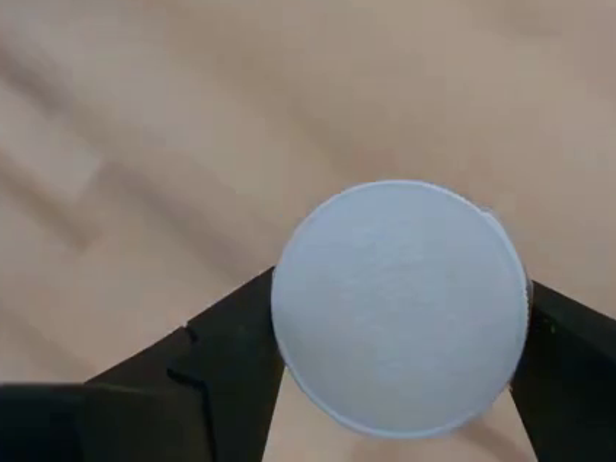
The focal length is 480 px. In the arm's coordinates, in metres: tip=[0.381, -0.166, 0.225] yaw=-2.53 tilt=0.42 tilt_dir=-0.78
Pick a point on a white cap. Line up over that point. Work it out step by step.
White cap: pixel (399, 287)
Spot straight below the gripper: (395, 284)
Error right in the picture ≈ 0.000 m
Error up in the picture ≈ 0.002 m
Picture right, in the arm's axes = (cos(yaw), sin(yaw)) = (cos(-2.53), sin(-2.53)) = (-0.819, -0.574)
Picture up, in the arm's axes = (-sin(yaw), cos(yaw)) = (0.574, -0.819)
Move = error right × picture right + error up × picture up = 0.000 × (-0.819, -0.574) + 0.002 × (0.574, -0.819) = (0.001, -0.002) m
New position = tip + move = (0.381, -0.166) + (0.001, -0.002) = (0.382, -0.168) m
Distance to move = √(0.001² + (-0.002)²) = 0.002 m
Lined up before the move (within 0.02 m)? 0.002 < 0.02, so yes
